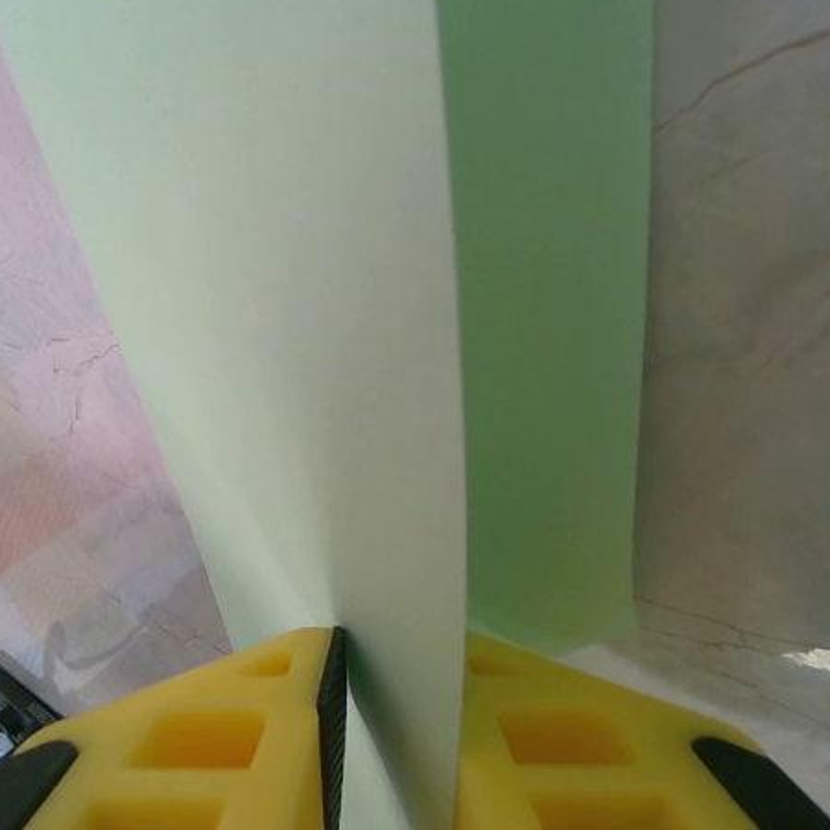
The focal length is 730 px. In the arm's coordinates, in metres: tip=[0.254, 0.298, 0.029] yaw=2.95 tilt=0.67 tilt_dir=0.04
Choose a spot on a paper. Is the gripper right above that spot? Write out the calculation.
Paper: pixel (546, 26)
Spot straight below the gripper: (379, 663)
Offset right in the image ≈ 0.007 m
Offset up in the image ≈ 0.073 m
Image right, in the arm's axes = (cos(yaw), sin(yaw)) = (cos(2.95), sin(2.95)) = (-0.982, 0.190)
Image up, in the arm's axes = (-sin(yaw), cos(yaw)) = (-0.190, -0.982)
Move = offset right × image right + offset up × image up = 0.007 × (-0.982, 0.190) + 0.073 × (-0.190, -0.982) = (-0.021, -0.070) m
New position = tip + move = (0.254, 0.298) + (-0.021, -0.070) = (0.233, 0.228) m
Length of the move = √((-0.021)² + (-0.070)²) = 0.073 m
Lined up (within 0.02 m)? 0.073 ≥ 0.02, so no
